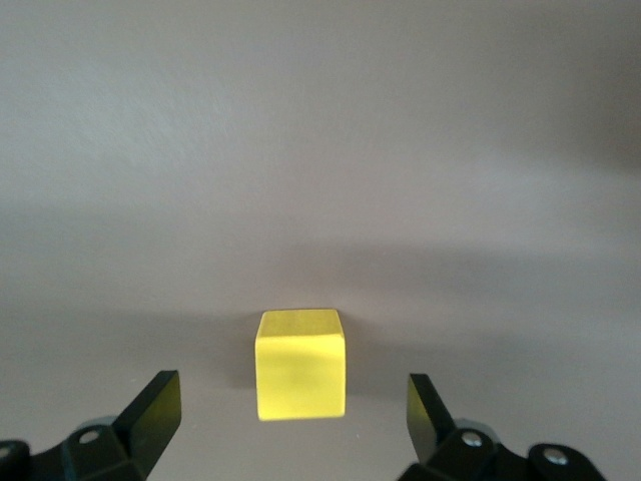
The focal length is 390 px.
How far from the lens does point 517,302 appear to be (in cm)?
26.4

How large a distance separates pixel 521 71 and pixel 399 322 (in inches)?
7.06

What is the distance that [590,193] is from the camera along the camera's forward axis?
256 mm

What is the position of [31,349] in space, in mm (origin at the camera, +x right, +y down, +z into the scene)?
(-195, 72, 256)

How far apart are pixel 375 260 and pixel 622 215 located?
6.70 inches

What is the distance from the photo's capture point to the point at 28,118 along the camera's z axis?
9.29 inches

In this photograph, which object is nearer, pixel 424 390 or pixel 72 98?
pixel 424 390

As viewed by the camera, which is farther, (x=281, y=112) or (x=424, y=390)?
(x=281, y=112)

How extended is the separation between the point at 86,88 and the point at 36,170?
61mm

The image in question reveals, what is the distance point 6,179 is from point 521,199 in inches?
12.98

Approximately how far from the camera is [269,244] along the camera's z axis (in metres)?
0.25

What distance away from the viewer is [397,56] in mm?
239

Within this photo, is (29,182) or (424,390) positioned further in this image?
(29,182)

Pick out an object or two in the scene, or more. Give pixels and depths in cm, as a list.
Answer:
- block [300,364]: 20.8 cm

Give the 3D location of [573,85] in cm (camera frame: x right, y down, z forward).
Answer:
(16.0, -10.0, 24.5)

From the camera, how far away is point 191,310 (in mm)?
257

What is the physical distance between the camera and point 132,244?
0.25m

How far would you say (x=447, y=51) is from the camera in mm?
240
